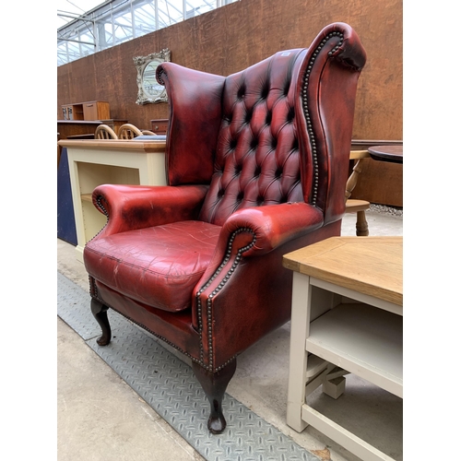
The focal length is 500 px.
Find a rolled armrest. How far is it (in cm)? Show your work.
Pixel: (261, 231)
Edge pixels: (197, 284), (315, 207)
Apparent span = √((315 - 197)² + (284 - 207)²) = 141 px
Actual span ≈ 41.0 cm
Depth = focal length × actual span / apparent span = 500 × 41.0 / 141 = 145.4 cm
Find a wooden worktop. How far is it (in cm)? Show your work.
Pixel: (355, 265)
Edge pixels: (285, 254), (402, 271)
Apparent span = √((402 - 285)² + (271 - 254)²) = 118 px
Actual span ≈ 32.4 cm
Depth = focal length × actual span / apparent span = 500 × 32.4 / 118 = 137.3 cm
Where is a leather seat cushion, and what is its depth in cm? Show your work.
Pixel: (154, 262)
Edge pixels: (87, 269), (212, 254)
Apparent span = √((212 - 87)² + (269 - 254)²) = 126 px
Actual span ≈ 41.0 cm
Depth = focal length × actual span / apparent span = 500 × 41.0 / 126 = 162.7 cm
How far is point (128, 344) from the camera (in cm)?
199.8
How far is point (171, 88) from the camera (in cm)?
207.9
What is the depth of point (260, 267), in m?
1.537
